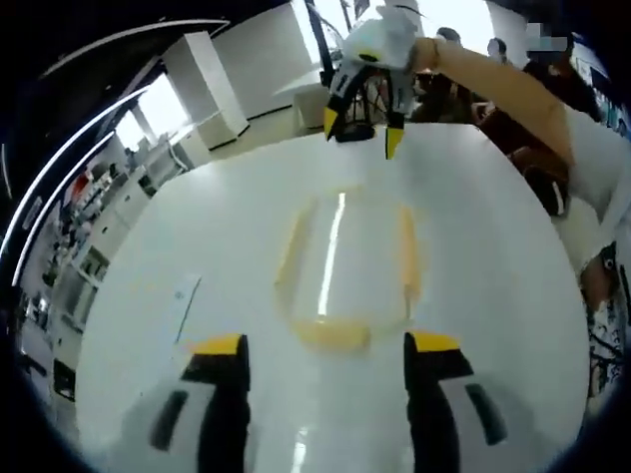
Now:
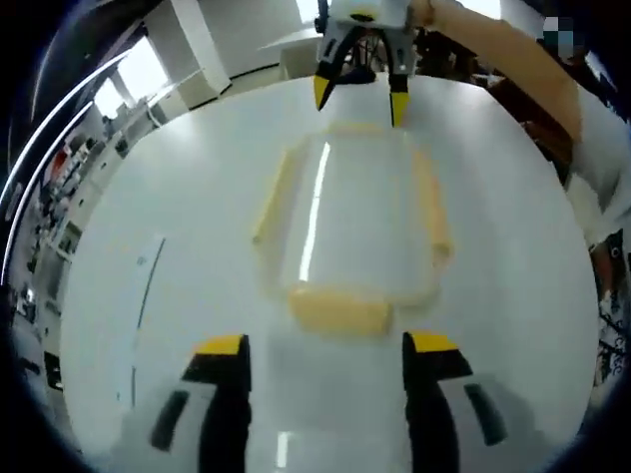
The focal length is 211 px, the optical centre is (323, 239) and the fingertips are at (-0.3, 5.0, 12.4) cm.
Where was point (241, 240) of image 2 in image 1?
[263, 284]
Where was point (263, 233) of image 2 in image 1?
[282, 279]
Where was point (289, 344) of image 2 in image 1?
[302, 364]
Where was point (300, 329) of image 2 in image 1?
[309, 352]
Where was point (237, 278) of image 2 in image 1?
[262, 314]
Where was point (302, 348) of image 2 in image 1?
[311, 367]
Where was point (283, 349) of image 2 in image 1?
[296, 367]
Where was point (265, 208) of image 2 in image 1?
[283, 260]
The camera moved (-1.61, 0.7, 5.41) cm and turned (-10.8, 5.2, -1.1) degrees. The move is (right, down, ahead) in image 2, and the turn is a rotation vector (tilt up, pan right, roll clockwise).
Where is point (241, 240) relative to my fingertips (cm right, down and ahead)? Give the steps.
Same point in image 1: (263, 284)
Lens distortion: small
Corrected for the turn = (263, 284) rotated by (10.8, -5.2, 1.1) degrees = (243, 243)
Shift in y = 243 - 240 = 3 px, too small to triangulate
Estimated depth: about 18.5 cm
Right of the camera: about -7.6 cm
Down from the camera: about 0.2 cm
Offset = (right, down, depth) - fingertips = (-7.6, 0.2, 18.5) - (-0.3, 5.0, 12.4) = (-7.3, -4.8, 6.1) cm
Is that point where the fingertips would close? no
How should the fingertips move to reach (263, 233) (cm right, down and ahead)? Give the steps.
Same point in image 1: (282, 279)
Lens distortion: small
Corrected for the turn = (282, 279) rotated by (10.8, -5.2, 1.1) degrees = (262, 238)
Shift in y = 238 - 233 = 5 px, too small to triangulate
Estimated depth: about 18.5 cm
Right of the camera: about -5.5 cm
Down from the camera: about -0.6 cm
Offset = (right, down, depth) - fingertips = (-5.5, -0.6, 18.5) - (-0.3, 5.0, 12.4) = (-5.2, -5.6, 6.1) cm
Is that point where the fingertips would close? no
